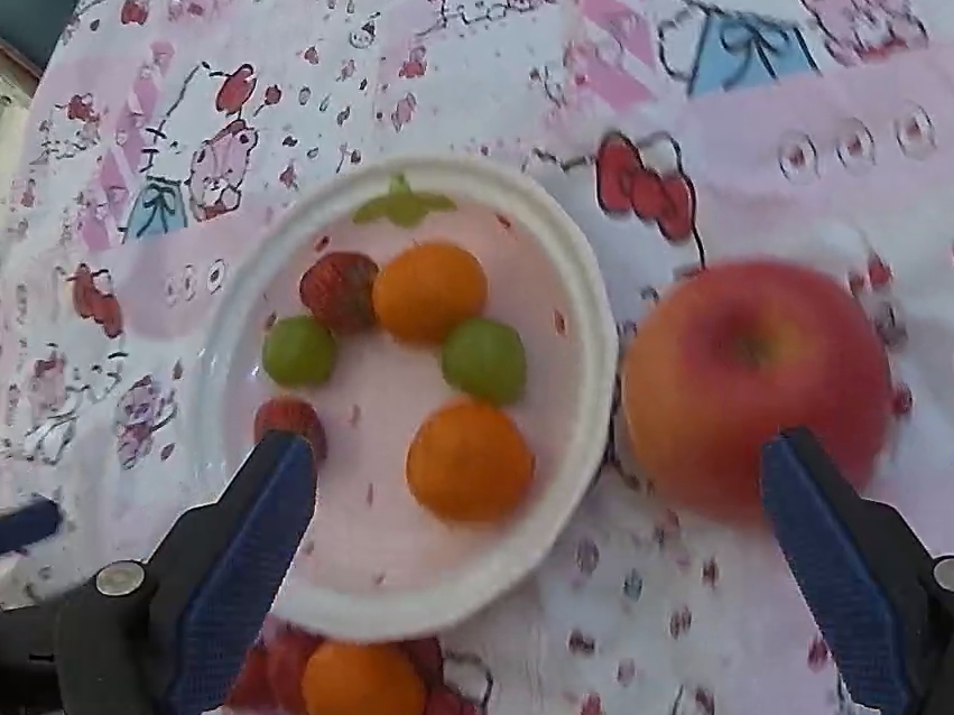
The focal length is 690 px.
Prompt: Please identify which of the plate and the large red apple is nearest the camera.
Response: large red apple

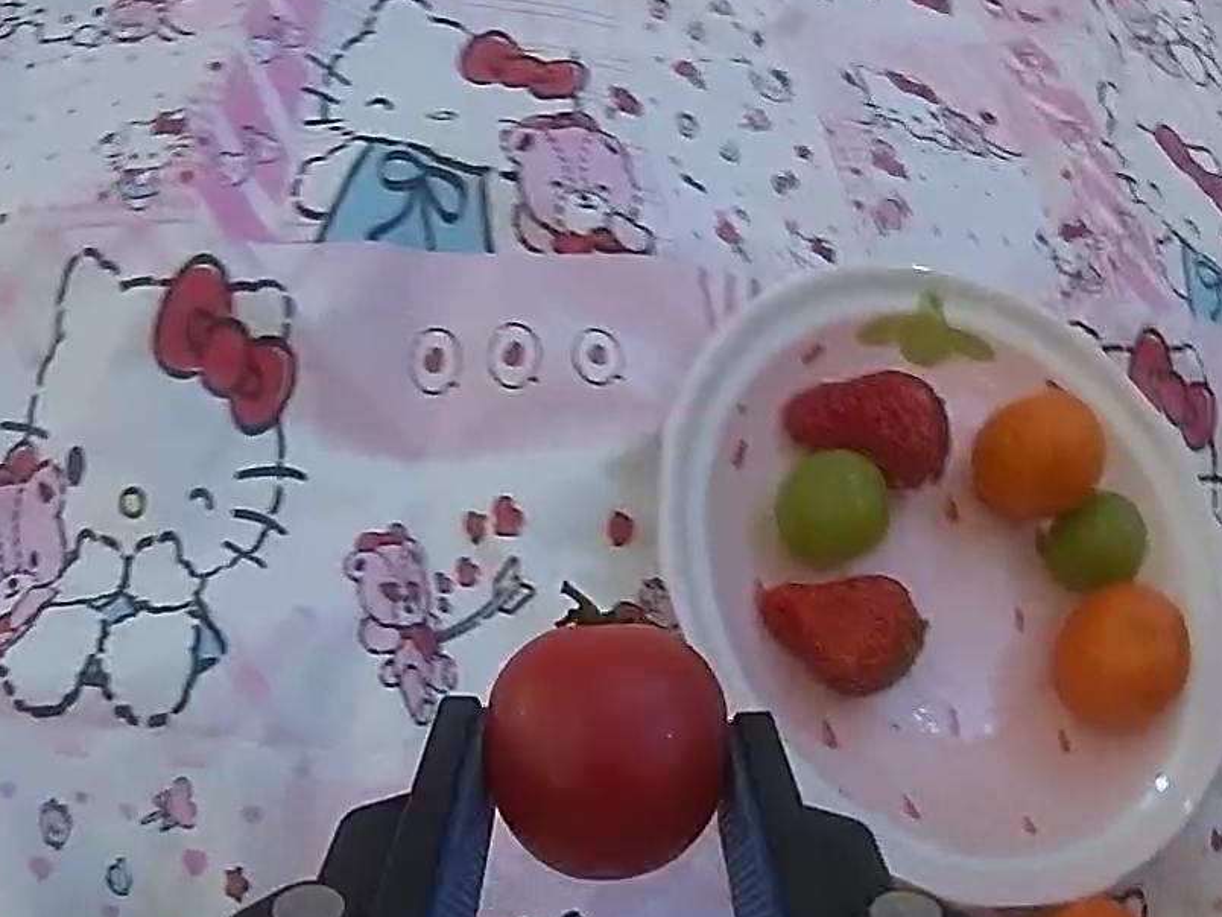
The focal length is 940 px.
Prompt: Please identify which of the plate and the tomato at (608, 727) is nearest the camera.
Response: tomato

